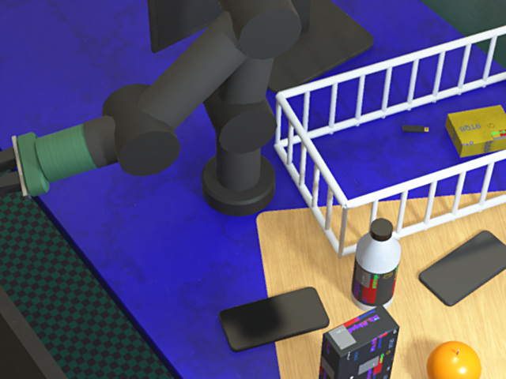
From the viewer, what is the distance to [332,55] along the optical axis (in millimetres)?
1955

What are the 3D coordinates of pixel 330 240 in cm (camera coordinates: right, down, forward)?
(11.4, 7.4, 169.8)

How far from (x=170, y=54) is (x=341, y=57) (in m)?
0.288

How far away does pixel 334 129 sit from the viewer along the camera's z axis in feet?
6.048

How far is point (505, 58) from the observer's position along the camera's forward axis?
6.823 feet

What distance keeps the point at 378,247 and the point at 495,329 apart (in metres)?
0.221

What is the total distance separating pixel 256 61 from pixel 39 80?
1.734ft

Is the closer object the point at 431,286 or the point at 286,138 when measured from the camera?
the point at 431,286

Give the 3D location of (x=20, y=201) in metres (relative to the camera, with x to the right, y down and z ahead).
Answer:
(-0.588, 0.031, 2.948)

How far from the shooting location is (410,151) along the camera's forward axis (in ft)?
5.999

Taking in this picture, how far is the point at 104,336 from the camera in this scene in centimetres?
268.8

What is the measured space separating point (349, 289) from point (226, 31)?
418mm

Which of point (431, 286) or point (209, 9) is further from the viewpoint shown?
point (209, 9)

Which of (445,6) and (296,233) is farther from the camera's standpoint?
(445,6)

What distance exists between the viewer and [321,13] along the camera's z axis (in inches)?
79.66

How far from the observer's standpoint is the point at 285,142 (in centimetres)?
182.2

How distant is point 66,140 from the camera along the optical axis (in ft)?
5.060
